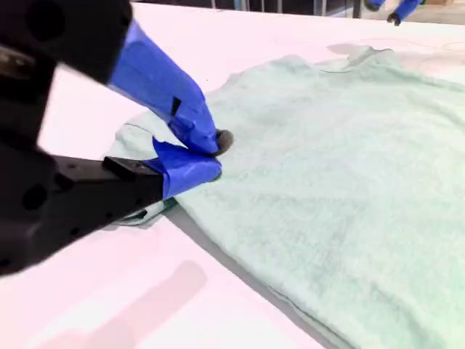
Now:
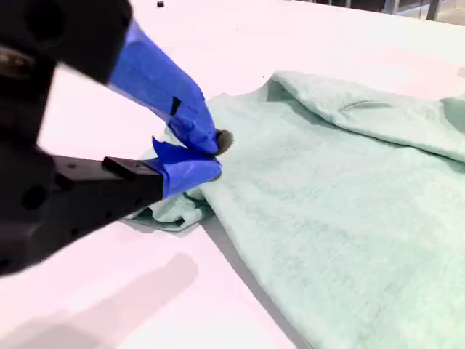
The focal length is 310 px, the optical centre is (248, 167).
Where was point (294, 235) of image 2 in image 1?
[251, 209]
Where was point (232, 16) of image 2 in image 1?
[168, 28]
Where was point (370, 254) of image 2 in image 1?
[317, 212]
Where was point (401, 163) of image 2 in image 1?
[335, 137]
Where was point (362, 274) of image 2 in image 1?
[312, 229]
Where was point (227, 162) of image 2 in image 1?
hidden
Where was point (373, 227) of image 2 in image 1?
[318, 191]
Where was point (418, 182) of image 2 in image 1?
[350, 151]
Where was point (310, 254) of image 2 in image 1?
[267, 221]
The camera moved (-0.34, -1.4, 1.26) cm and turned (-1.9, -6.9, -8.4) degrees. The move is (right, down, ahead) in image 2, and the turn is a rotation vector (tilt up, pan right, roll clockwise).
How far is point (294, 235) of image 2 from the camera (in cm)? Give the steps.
In image 1: (251, 209)
Lens distortion: too large to triangulate
Depth by eye ≈ 13.3 cm
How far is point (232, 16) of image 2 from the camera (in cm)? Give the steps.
In image 1: (168, 28)
Lens distortion: too large to triangulate
Depth by eye ≈ 58.0 cm
